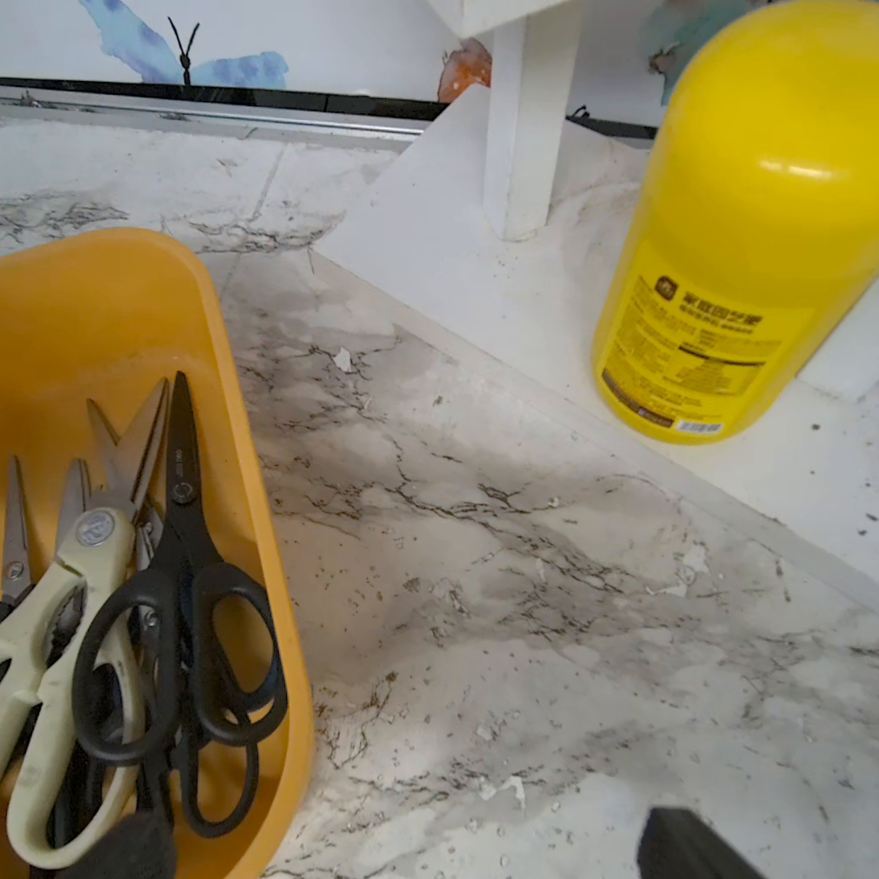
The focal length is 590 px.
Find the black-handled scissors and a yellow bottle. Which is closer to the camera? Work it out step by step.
Black-handled scissors: at (202, 708), depth ≈ 19.1 cm
Yellow bottle: at (822, 114), depth ≈ 14.0 cm
Compare the depths: 14.0 < 19.1
Closer: yellow bottle
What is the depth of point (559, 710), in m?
0.218
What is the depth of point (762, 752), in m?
0.208
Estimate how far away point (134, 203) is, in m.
0.347
